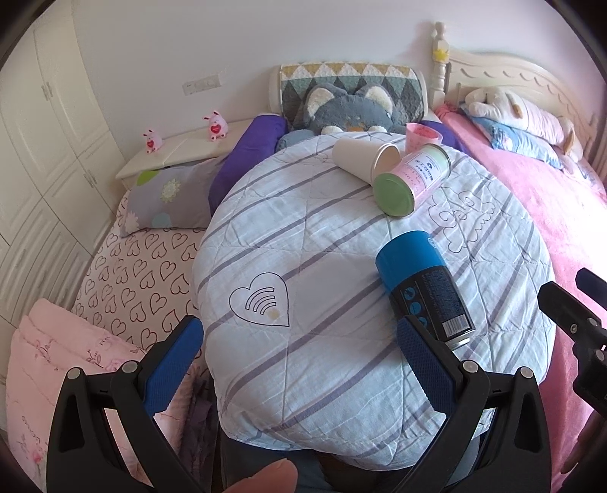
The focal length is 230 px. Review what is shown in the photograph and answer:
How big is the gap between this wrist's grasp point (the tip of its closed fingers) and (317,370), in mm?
97

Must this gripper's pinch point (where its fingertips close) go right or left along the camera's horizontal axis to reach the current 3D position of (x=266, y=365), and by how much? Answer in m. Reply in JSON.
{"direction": "left", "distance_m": 0.030}

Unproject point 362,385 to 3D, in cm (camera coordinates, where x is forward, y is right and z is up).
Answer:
(17.7, 5.7, -12.0)

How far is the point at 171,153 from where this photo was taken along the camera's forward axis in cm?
113.6

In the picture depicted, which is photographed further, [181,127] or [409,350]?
[181,127]

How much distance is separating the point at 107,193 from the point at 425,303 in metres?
2.069

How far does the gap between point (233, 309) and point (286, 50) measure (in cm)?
125.8

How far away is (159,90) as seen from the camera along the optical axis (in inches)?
40.97

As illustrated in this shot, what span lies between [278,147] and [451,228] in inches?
28.95

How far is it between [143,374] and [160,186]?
1151 mm

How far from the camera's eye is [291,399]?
17.9 centimetres

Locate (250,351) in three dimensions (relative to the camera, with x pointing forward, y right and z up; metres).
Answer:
(0.209, -0.046, -0.099)

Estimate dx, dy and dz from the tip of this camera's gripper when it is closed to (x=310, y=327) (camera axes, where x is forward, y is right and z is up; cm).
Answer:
(8.7, 1.3, -4.0)

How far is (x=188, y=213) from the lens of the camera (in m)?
0.935

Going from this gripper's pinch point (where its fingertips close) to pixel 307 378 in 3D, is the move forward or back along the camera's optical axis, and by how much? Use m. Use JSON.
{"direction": "forward", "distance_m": 0.057}

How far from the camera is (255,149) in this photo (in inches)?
29.77

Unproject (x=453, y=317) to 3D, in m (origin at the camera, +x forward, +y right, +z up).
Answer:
(0.149, 0.123, -0.053)

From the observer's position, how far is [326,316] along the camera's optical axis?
0.223 metres

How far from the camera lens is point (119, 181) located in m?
1.465

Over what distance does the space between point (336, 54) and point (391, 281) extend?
1218 millimetres

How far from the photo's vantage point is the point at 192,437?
416 mm

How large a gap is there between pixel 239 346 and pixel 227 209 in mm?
211

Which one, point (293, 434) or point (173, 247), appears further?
point (173, 247)

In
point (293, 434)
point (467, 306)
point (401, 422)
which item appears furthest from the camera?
point (467, 306)

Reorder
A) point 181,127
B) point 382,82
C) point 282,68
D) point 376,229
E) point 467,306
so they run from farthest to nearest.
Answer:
point 181,127 > point 282,68 > point 382,82 > point 376,229 > point 467,306

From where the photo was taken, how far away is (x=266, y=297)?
243 millimetres
